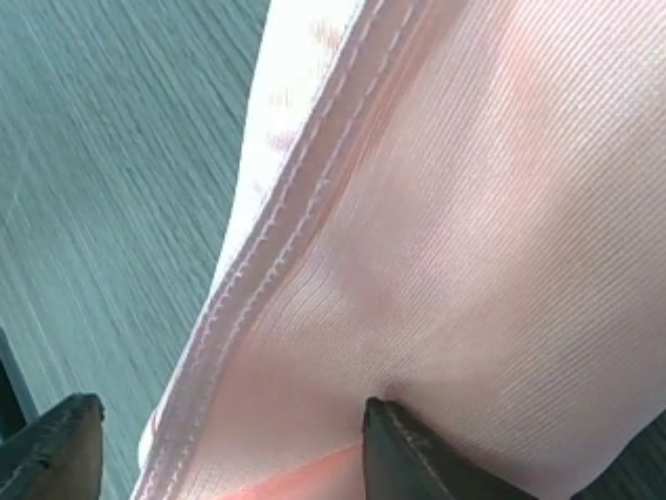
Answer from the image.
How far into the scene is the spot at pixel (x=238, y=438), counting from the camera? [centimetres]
14.0 cm.
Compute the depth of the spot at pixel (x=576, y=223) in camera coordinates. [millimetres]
110 mm.
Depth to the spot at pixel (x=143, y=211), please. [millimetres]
213 mm.
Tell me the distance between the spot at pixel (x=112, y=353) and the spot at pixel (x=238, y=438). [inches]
4.2 in.
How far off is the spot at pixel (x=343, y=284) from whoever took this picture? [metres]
0.127 m.
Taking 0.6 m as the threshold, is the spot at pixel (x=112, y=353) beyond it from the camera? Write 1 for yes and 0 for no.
0
